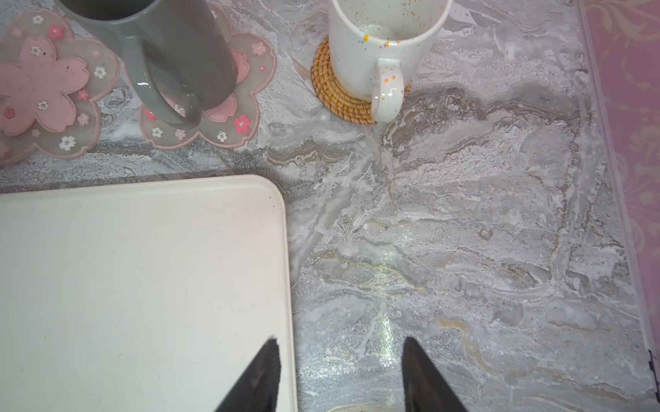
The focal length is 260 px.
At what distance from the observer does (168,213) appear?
26.1 cm

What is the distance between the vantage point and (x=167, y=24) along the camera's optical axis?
6.87 inches

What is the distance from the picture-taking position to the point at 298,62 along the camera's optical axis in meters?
0.282

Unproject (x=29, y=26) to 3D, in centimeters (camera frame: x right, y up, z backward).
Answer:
(-31.0, 17.4, -28.1)

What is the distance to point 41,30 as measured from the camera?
0.922ft

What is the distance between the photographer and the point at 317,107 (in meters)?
0.277

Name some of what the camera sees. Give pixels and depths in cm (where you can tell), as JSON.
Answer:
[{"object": "rattan coaster", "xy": [339, 95], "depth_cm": 27.3}, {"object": "empty pink flower coaster", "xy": [33, 83], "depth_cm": 27.5}, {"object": "white speckled cup", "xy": [383, 31]}]

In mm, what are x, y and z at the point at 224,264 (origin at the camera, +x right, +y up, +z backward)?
(-101, -53, -257)

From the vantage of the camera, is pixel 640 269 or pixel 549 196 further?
pixel 640 269

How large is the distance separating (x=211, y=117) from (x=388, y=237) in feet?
0.705

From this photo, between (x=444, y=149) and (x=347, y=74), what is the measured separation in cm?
12.7

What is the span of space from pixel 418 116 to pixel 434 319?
196mm

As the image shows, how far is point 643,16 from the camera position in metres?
0.283

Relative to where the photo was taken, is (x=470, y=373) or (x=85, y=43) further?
(x=85, y=43)

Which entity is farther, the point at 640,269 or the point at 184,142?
the point at 640,269

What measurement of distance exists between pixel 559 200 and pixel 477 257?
0.356ft

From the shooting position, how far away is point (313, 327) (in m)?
0.254

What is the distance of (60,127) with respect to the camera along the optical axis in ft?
0.888
